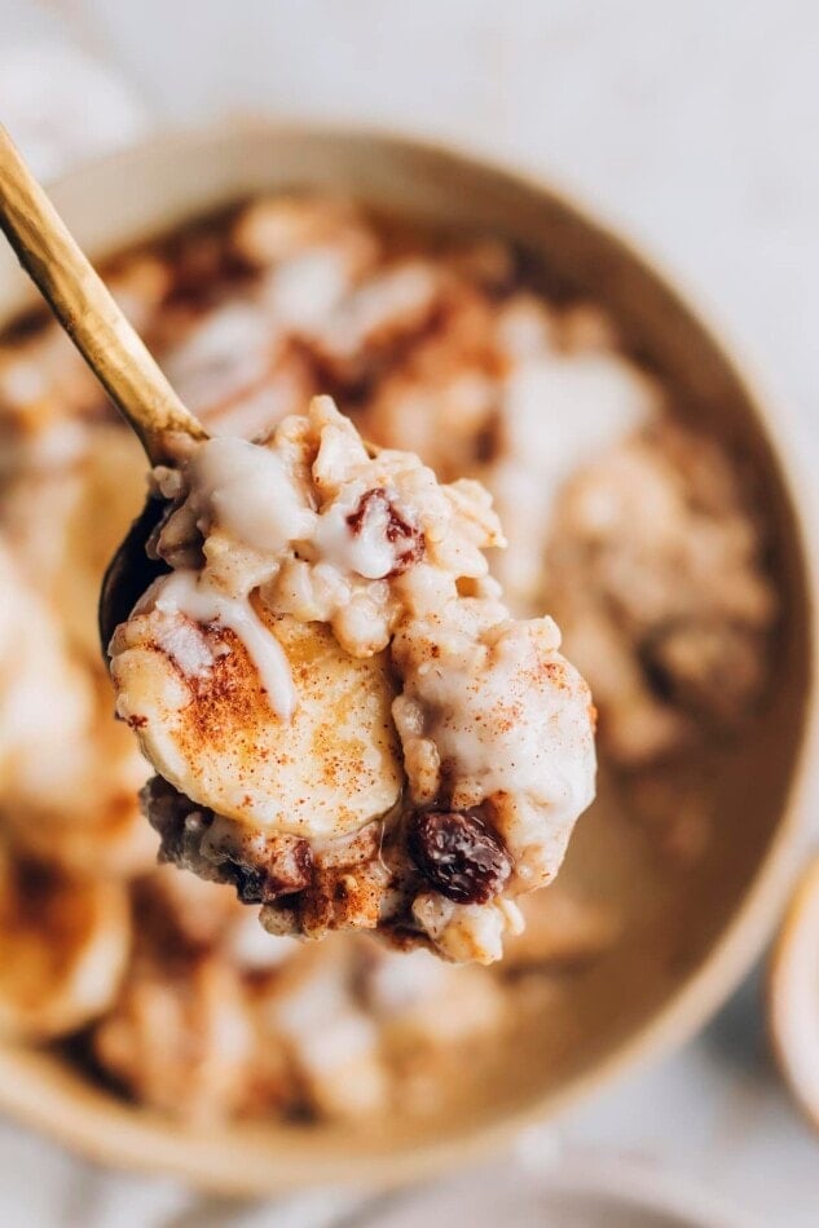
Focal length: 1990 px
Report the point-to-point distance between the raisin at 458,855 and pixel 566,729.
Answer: 0.018 m.
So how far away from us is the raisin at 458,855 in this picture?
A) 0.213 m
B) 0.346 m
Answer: A) 0.213 m
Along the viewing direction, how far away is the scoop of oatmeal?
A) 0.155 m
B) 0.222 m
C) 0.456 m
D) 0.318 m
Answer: B) 0.222 m
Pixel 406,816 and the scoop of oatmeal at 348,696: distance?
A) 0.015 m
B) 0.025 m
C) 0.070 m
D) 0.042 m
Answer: A) 0.015 m
